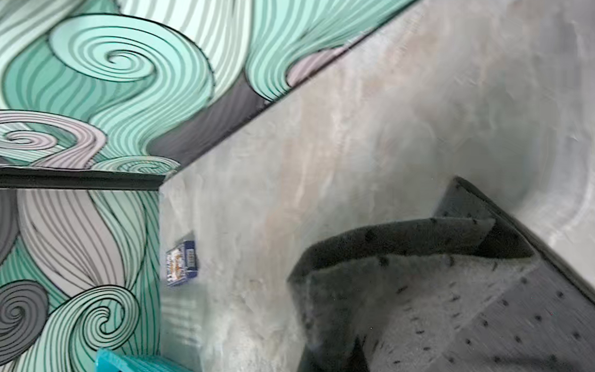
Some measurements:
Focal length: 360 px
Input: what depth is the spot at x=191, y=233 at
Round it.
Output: 63 cm
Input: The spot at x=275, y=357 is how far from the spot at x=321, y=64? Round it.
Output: 33 cm
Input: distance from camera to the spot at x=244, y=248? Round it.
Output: 50 cm
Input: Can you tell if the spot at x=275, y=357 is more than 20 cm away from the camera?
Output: yep
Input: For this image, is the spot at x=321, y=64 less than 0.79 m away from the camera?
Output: yep
